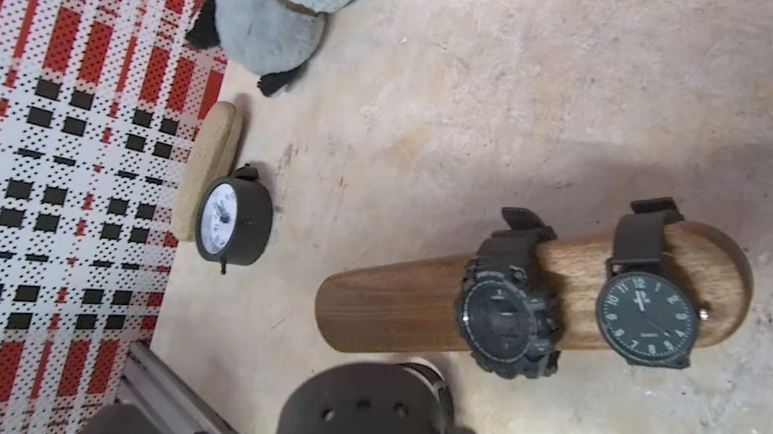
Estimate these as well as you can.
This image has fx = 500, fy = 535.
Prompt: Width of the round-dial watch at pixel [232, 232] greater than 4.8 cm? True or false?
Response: True

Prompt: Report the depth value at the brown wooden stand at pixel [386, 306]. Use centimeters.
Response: Approx. 30.4 cm

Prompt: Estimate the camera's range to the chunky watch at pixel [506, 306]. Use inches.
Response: Approx. 9.4 in

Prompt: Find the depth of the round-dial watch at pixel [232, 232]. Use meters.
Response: Approx. 0.508 m

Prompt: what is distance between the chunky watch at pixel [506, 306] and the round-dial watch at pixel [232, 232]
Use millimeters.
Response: Approx. 360 mm

